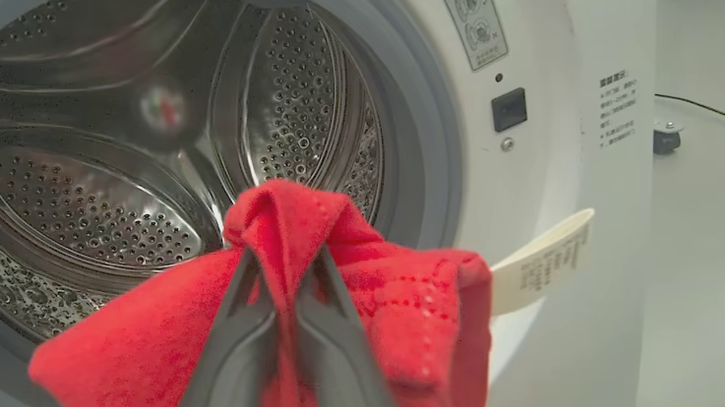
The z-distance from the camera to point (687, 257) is 0.793 meters.
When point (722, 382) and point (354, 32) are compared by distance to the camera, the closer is point (354, 32).
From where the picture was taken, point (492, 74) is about 0.274 meters away.
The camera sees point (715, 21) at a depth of 1.488 meters.
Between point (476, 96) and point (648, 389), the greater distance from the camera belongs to point (648, 389).
